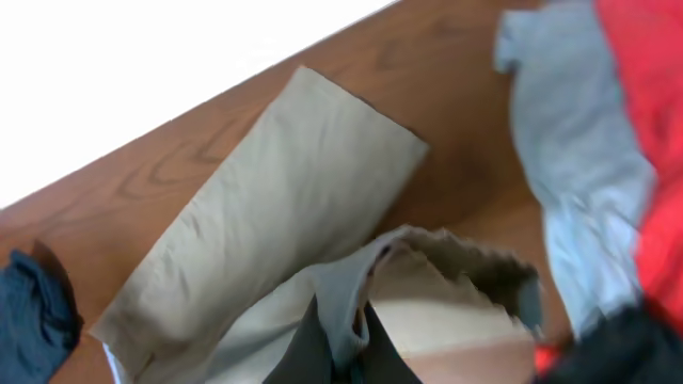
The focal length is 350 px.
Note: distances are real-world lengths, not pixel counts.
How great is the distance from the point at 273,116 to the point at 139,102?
23.3cm

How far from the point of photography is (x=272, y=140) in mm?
524

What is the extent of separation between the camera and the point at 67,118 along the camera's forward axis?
57.2 cm

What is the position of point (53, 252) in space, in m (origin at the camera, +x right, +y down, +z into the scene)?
(-0.574, 0.124, 0.691)

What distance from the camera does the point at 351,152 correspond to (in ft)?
1.522

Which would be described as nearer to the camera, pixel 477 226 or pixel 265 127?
pixel 477 226

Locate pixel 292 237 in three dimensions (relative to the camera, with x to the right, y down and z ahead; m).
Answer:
(-0.061, 0.063, 0.469)

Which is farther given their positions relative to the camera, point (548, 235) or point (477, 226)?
point (477, 226)

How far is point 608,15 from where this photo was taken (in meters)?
0.342

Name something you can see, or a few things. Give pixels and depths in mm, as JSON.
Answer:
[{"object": "pinched cloth", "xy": [342, 309], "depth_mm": 78}]

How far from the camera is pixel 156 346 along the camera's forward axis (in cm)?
52.1

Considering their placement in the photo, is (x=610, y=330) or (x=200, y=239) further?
(x=200, y=239)

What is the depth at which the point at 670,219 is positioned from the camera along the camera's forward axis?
0.297 m

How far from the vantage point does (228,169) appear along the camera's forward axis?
0.548 m

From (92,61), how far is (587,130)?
2.008ft

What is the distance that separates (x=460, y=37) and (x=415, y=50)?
0.057 metres

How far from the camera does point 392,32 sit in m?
0.483

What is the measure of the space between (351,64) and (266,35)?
128 millimetres
